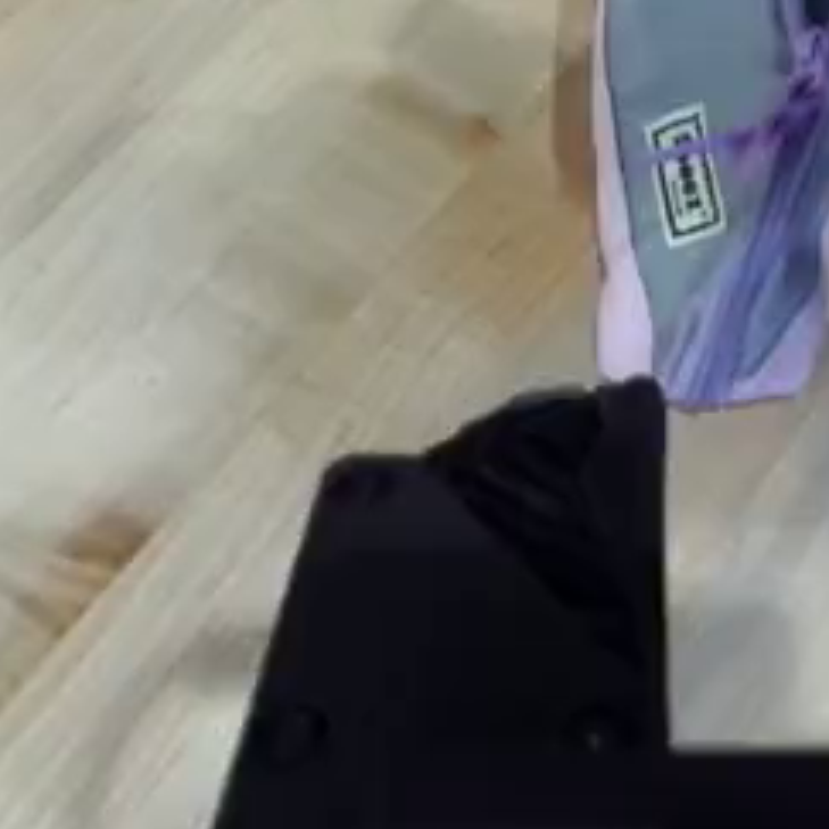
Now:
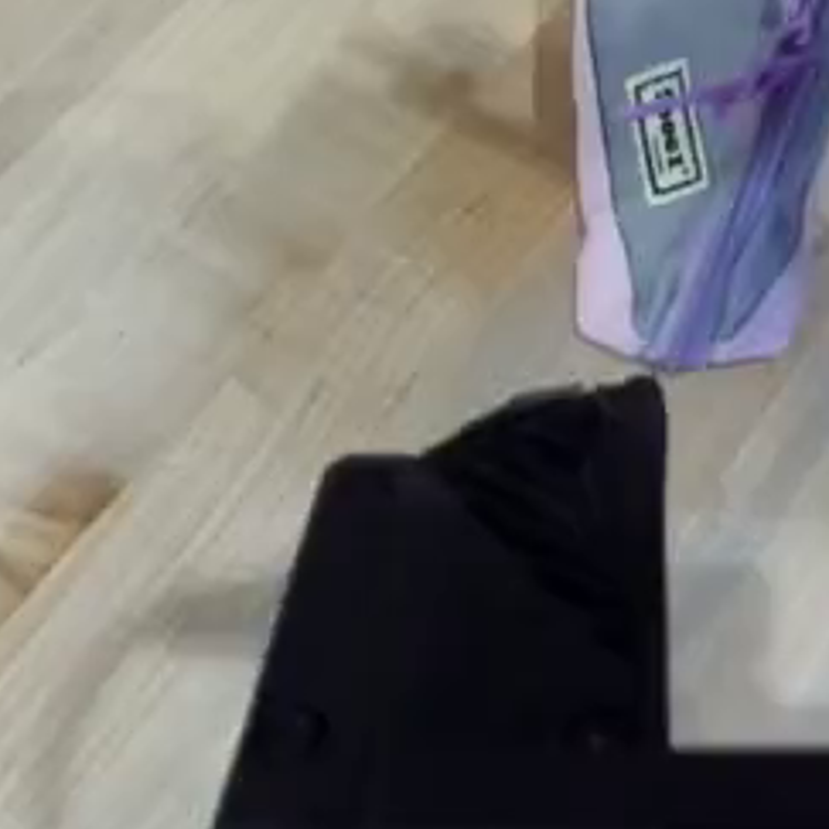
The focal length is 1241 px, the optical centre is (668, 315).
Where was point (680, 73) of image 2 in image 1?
[697, 118]
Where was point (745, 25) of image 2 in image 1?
[759, 71]
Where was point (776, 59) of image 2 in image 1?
[790, 104]
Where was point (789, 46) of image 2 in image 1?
[803, 91]
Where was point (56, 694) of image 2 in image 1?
[89, 735]
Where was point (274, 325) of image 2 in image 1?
[302, 370]
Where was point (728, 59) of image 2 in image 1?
[743, 105]
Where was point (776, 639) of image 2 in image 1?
[798, 677]
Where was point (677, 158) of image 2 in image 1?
[695, 201]
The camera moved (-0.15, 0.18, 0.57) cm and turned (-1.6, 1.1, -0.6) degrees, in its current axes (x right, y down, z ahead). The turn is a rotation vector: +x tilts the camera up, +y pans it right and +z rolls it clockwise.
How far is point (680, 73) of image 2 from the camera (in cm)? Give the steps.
In image 1: (697, 118)
Lens distortion: small
With the camera's turn undone = (697, 118) rotated by (1.6, -1.1, 0.6) degrees = (676, 83)
Disparity in y = 83 − 73 = 10 px
Pixels from centre = 83 − 315 = -232 px
Depth = (focal length × move down − pixels from centre × move ahead) / disparity = (1241 × 0.18 − (-232) × 0.57) / 10 = (223.38 − (-132.24)) / 10 = 355.62 / 10 = 35.6 cm
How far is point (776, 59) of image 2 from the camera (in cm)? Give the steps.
In image 1: (790, 104)
Lens distortion: small
With the camera's turn undone = (790, 104) rotated by (1.6, -1.1, 0.6) degrees = (769, 70)
Disparity in y = 70 − 59 = 11 px
Pixels from centre = 70 − 315 = -245 px
Depth = (focal length × move down − pixels from centre × move ahead) / disparity = (1241 × 0.18 − (-245) × 0.57) / 11 = (223.38 − (-139.65)) / 11 = 363.03 / 11 = 33.0 cm
